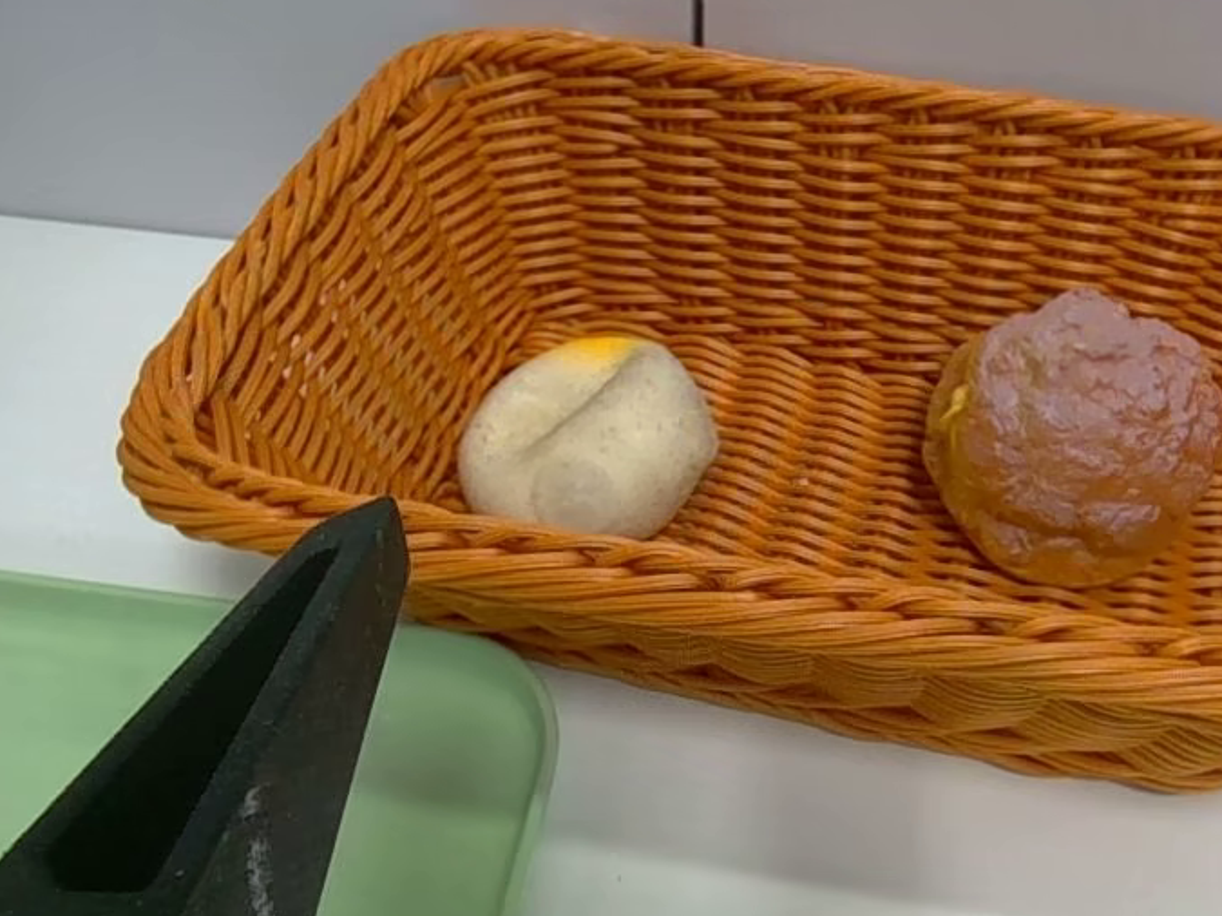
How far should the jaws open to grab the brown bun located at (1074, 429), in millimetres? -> About 73 mm.
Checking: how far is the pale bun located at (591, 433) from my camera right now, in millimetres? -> Depth: 293 mm.
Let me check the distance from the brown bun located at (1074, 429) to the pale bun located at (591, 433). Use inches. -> About 4.6 in apart.
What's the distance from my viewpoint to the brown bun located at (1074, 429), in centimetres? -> 28.2 cm or so.
